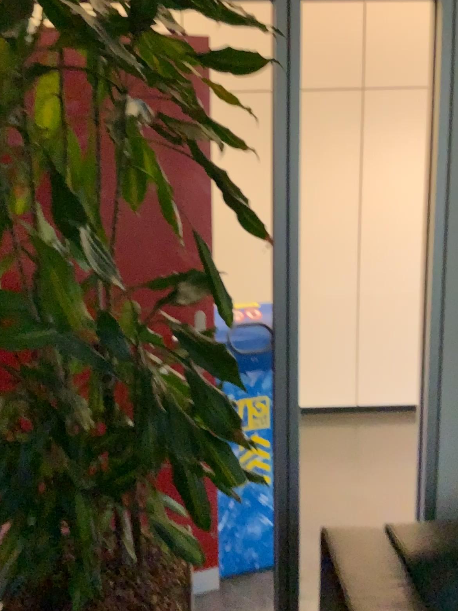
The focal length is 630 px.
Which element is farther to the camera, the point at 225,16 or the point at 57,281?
the point at 225,16

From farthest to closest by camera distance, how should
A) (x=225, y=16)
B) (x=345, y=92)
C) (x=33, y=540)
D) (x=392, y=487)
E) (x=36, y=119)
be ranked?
(x=345, y=92) → (x=392, y=487) → (x=36, y=119) → (x=225, y=16) → (x=33, y=540)

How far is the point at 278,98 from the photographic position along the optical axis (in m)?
1.81

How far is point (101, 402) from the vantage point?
1.29 metres

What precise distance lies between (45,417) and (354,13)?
357cm

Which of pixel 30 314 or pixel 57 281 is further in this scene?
pixel 30 314

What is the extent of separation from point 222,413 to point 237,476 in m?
0.14

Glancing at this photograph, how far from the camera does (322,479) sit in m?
3.51

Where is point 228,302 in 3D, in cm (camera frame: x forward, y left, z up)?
(123, 0, 1)

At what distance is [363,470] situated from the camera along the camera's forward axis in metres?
3.63

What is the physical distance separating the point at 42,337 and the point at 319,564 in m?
1.01

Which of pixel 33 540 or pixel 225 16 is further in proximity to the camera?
pixel 225 16

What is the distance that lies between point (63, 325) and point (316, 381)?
3303 mm

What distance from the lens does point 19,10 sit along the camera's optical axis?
0.96m

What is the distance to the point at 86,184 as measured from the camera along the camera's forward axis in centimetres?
127

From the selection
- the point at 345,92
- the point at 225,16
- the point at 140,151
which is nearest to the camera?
the point at 140,151

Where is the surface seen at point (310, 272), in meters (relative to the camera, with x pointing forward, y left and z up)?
(4.16, -0.54, 0.22)

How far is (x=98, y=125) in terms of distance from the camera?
134 centimetres

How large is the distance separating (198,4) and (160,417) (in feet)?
2.59

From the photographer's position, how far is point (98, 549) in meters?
1.23

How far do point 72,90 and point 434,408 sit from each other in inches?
55.8

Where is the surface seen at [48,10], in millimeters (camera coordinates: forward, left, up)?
(935, 273, 446)

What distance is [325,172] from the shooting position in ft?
13.2
